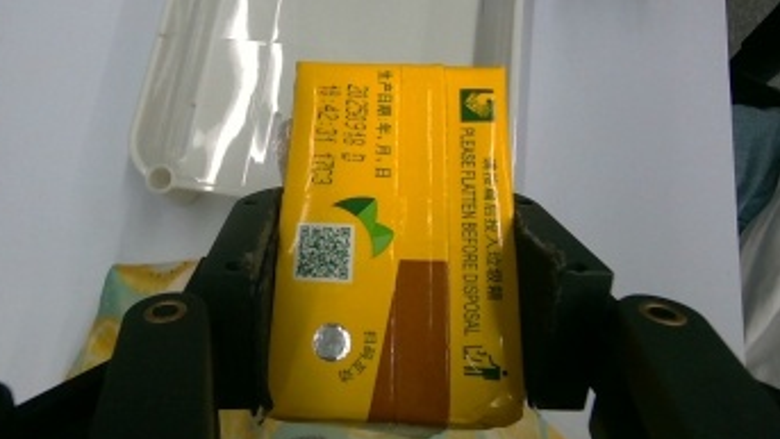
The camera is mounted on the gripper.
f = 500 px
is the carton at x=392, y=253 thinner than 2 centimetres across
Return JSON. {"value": false}
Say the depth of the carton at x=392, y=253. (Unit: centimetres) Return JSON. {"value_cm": 8.6}
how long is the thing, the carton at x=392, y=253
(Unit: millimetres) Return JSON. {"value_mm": 65}
